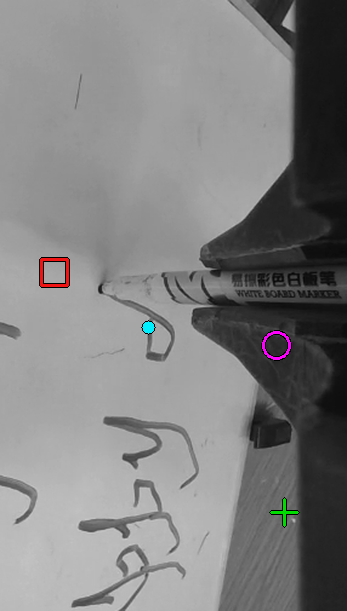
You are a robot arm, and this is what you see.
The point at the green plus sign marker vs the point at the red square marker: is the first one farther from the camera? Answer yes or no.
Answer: yes
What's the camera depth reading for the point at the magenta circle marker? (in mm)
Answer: 90mm
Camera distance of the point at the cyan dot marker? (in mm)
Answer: 212mm
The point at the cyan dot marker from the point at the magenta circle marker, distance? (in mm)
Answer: 125mm
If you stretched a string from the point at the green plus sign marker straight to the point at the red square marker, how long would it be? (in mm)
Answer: 255mm
